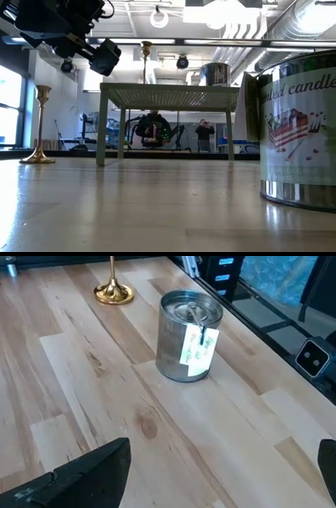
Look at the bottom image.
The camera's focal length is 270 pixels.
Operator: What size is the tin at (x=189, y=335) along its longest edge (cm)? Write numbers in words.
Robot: Twelve centimetres
